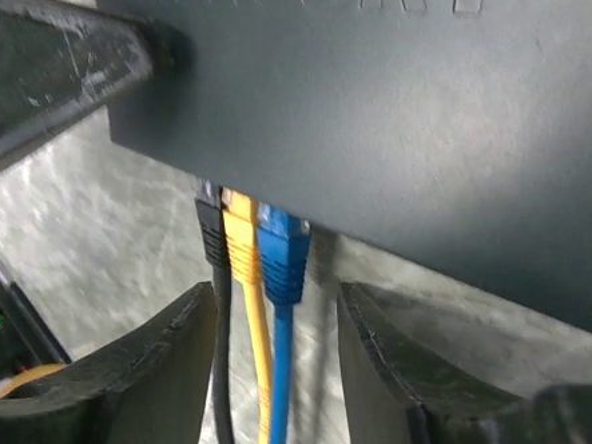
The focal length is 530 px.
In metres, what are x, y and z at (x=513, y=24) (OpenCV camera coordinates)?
(0.031, -0.028, 0.075)

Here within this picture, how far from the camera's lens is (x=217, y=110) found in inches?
5.10

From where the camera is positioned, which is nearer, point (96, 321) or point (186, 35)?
point (186, 35)

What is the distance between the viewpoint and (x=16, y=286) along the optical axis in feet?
1.398

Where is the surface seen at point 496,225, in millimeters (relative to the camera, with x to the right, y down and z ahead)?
(33, 1, 85)

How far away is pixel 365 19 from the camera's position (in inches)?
3.63

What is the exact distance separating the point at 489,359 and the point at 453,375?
4.4 centimetres

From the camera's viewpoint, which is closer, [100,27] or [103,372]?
[103,372]

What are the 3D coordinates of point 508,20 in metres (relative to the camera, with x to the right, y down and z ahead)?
(0.030, -0.029, 0.075)

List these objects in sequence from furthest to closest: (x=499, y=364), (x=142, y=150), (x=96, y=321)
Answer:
(x=96, y=321) > (x=142, y=150) > (x=499, y=364)

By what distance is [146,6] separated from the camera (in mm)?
139

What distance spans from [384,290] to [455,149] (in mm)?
62

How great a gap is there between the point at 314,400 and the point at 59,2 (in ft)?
0.455

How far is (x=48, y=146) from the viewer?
28.8cm

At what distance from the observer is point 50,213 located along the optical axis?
0.317 meters

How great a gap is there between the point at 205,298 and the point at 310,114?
0.056 m

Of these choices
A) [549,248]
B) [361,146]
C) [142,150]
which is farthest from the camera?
[142,150]

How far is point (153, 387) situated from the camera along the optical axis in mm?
87

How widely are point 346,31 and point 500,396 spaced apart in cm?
6.6

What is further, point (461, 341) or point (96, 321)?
point (96, 321)

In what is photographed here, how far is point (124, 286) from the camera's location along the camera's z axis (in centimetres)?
26.4

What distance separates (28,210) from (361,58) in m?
0.316

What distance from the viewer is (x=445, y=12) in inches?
3.21
